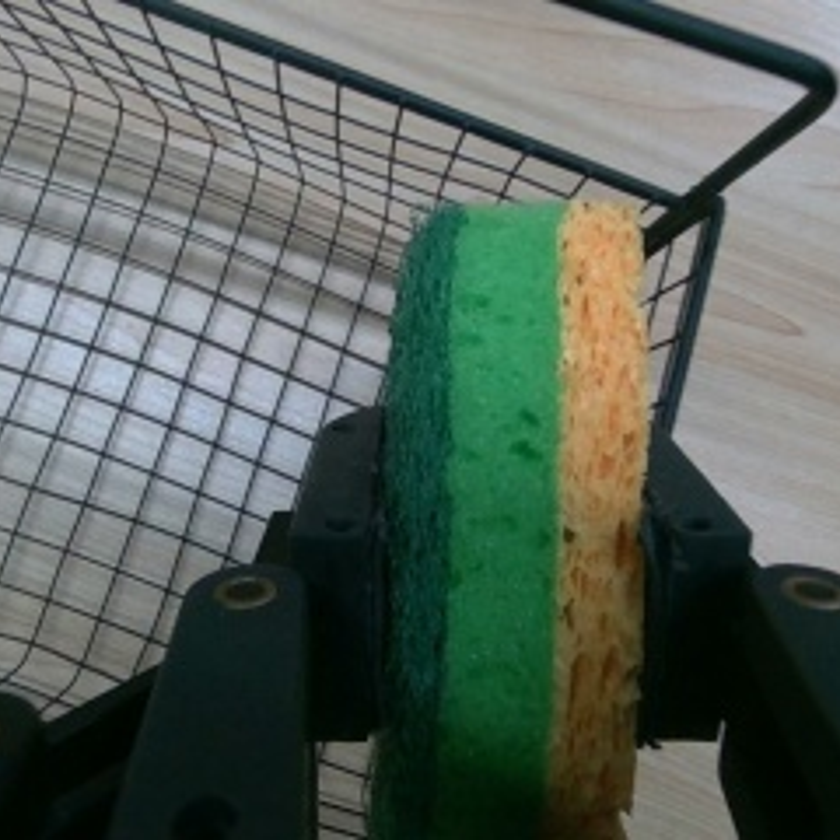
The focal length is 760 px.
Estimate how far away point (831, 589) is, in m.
0.073
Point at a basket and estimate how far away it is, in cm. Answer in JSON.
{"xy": [50, 208], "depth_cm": 20.5}
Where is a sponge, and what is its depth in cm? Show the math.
Location: (512, 446)
Edges: (389, 516), (634, 524)
Span in the image = √((634 − 389)² + (524 − 516)²) = 245 px
Actual span ≈ 2.5 cm
Depth = focal length × actual span / span in the image = 760 × 2.5 / 245 = 7.8 cm
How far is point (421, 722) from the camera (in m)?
0.074
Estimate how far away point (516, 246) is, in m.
0.080
